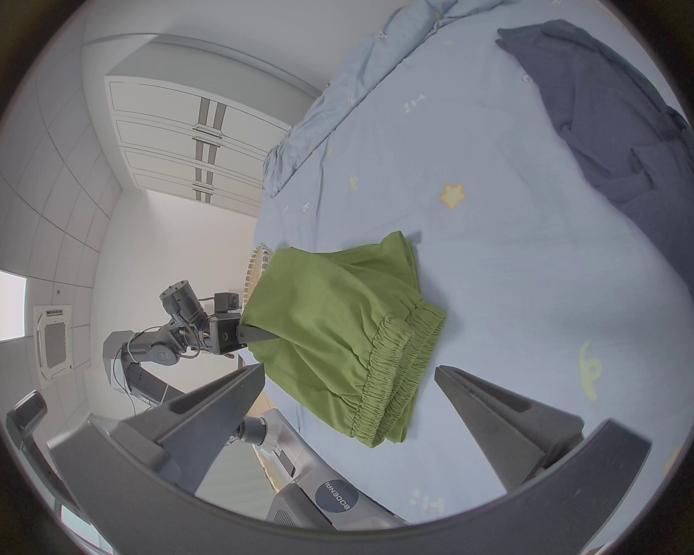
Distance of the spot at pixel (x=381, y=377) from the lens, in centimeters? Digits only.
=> 18.3
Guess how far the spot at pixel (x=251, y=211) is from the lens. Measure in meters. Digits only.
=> 2.192
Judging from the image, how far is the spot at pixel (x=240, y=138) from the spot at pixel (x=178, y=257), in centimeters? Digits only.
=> 200.9
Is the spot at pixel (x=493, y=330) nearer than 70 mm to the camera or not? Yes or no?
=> no
